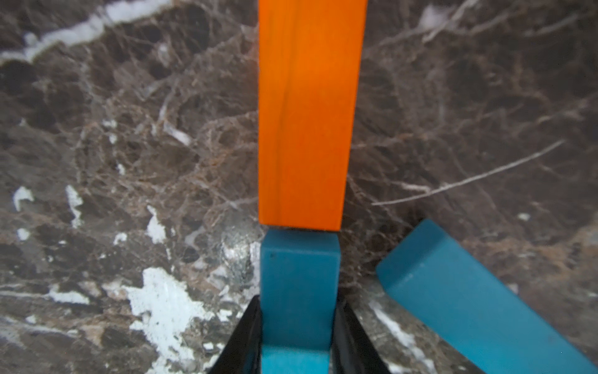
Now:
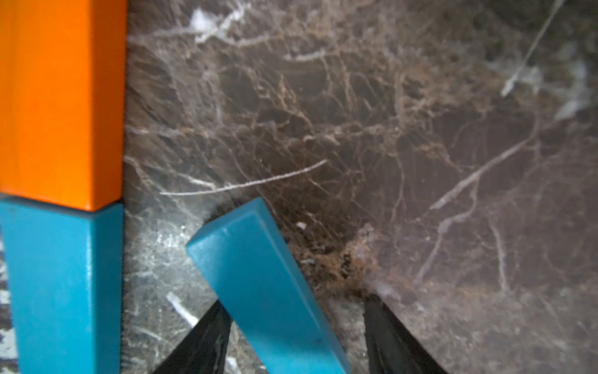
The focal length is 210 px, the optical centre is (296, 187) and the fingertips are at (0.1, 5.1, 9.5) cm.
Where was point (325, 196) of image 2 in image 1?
[557, 181]
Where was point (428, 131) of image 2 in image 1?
out of view
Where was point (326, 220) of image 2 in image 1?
[555, 207]
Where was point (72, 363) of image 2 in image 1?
out of view
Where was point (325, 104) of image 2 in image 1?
[570, 76]
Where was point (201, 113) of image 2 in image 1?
[422, 115]
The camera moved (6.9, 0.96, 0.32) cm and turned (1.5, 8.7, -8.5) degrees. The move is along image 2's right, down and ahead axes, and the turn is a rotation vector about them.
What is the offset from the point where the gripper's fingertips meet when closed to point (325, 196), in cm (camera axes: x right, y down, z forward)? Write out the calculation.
In image 1: (557, 181)
Lens distortion: small
Corrected for the turn = (557, 181) rotated by (-1.5, -8.7, 8.5) degrees = (487, 218)
Shift in x = 487 − 325 = 162 px
Pixels from centre = 487 − 296 = 191 px
Depth = (focal length × move right − pixels from centre × move ahead) ÷ shift = (210 × 6.9 − 191 × 0.32) ÷ 162 = (1449 − 61.12) ÷ 162 = 1387.88 ÷ 162 = 8.6 cm
Right of the camera = (x − centre x) × depth ÷ focal length = (325 − 296) × 8.6 ÷ 210 = 1.2 cm
Down from the camera = (y − centre y) × depth ÷ focal length = (196 − 187) × 8.6 ÷ 210 = 0.4 cm
Offset = (right, down, depth) − fingertips = (1.2, 0.4, 8.6) − (0.1, 5.1, 9.5) = (1.1, -4.7, -0.9) cm
Between the fingers? no
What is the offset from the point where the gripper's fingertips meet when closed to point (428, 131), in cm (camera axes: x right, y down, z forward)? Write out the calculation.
In image 1: out of view, so can't triangulate
Depth ≈ 8.0 cm
Right of the camera = (x − centre x) × depth ÷ focal length = (428 − 296) × 8.0 ÷ 210 = 5.0 cm
Down from the camera = (y − centre y) × depth ÷ focal length = (131 − 187) × 8.0 ÷ 210 = -2.1 cm
Offset = (right, down, depth) − fingertips = (5.0, -2.1, 8.0) − (0.1, 5.1, 9.5) = (4.9, -7.2, -1.5) cm
Between the fingers? no
